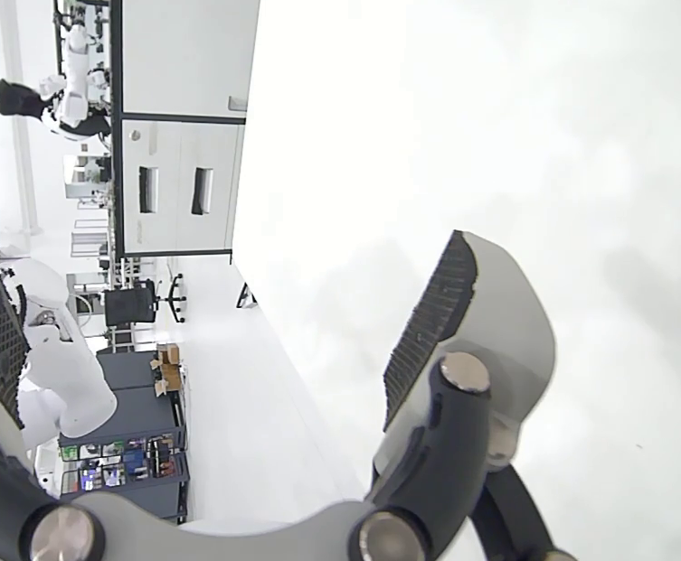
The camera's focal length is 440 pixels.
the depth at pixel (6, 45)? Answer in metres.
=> 4.80 m.
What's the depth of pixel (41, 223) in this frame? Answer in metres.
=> 5.50 m.
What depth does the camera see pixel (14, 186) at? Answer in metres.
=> 5.23 m.
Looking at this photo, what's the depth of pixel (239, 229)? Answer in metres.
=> 0.76 m.
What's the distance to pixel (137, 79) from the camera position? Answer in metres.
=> 0.79 m.
